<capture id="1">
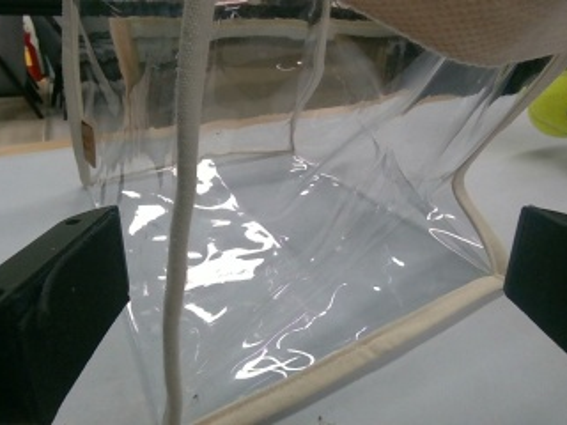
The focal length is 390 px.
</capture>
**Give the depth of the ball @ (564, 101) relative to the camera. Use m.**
~0.374 meters

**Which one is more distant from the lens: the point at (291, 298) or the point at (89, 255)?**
The point at (291, 298)

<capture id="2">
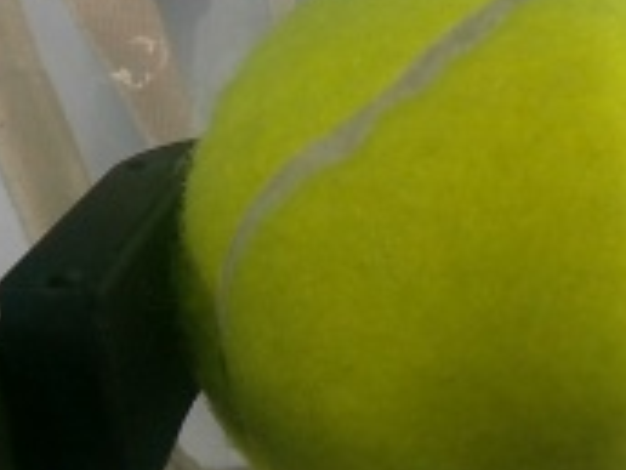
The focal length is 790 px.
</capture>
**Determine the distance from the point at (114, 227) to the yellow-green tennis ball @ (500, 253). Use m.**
~0.040 meters

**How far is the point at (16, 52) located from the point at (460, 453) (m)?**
~0.094 meters

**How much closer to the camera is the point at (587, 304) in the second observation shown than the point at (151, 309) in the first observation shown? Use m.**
0.136 meters

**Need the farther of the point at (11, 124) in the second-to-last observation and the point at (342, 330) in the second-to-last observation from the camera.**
The point at (11, 124) in the second-to-last observation

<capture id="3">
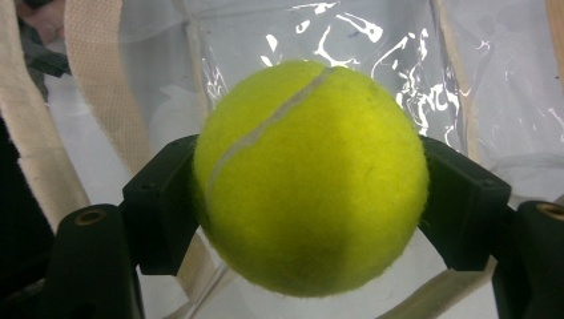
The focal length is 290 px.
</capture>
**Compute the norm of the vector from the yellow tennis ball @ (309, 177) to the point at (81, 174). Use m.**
~0.285 meters

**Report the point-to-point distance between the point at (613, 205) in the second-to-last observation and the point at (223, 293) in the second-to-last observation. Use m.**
~0.038 meters

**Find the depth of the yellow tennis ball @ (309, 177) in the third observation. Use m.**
~0.068 meters

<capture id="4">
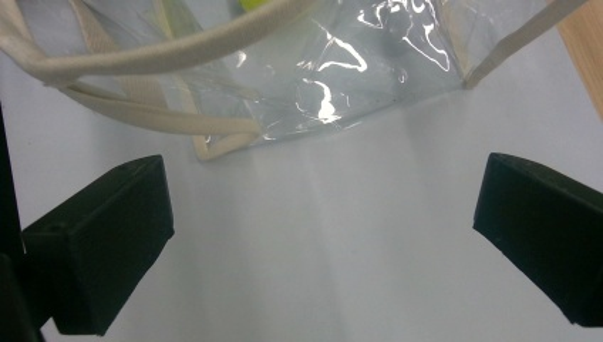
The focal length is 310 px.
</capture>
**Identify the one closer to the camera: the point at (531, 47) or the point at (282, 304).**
The point at (282, 304)

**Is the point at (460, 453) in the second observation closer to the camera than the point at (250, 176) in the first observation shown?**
Yes

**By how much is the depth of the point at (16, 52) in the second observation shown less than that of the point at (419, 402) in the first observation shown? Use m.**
0.033 meters

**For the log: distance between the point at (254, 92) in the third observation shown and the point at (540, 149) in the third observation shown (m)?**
~0.323 meters

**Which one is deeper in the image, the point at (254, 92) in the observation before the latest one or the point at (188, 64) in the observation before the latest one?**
The point at (188, 64) in the observation before the latest one

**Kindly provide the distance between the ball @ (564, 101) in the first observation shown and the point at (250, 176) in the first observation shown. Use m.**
~0.311 meters

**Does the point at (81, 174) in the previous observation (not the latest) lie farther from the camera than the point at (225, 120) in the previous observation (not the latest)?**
Yes

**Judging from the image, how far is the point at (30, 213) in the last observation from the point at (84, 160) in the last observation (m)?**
~0.058 meters

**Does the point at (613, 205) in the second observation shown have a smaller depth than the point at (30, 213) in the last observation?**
Yes

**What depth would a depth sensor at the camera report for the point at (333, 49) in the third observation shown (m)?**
~0.283 meters

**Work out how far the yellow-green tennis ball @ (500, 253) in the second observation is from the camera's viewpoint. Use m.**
~0.067 meters

